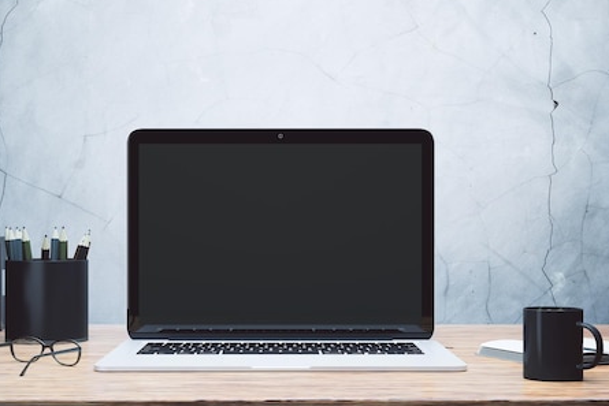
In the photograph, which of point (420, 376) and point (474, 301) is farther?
point (474, 301)

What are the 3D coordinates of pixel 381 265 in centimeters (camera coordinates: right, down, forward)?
(12, 10, 120)

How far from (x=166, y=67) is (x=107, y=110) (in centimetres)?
14

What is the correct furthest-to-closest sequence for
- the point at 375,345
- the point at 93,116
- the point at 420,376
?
1. the point at 93,116
2. the point at 375,345
3. the point at 420,376

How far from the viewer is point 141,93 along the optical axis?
55.2 inches

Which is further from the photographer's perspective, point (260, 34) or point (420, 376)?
point (260, 34)

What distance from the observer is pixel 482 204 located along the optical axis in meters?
1.42

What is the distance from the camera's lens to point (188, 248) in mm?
1183

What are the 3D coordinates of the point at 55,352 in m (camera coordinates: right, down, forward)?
(-0.36, 0.21, 1.05)

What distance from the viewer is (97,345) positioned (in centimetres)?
114

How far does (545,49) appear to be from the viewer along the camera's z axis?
4.68 ft

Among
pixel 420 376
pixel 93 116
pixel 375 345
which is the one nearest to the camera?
pixel 420 376

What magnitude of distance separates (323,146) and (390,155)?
0.36 ft

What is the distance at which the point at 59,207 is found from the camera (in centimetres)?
140

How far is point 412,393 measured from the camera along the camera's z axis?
812mm

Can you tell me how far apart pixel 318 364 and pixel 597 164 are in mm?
779

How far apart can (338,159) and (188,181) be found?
0.80ft

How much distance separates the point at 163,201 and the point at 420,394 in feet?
1.82

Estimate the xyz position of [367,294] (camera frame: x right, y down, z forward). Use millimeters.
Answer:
(100, 147, 1191)

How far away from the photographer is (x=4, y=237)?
1.26 meters

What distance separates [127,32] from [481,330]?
2.79 feet

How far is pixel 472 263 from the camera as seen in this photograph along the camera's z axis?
1425mm
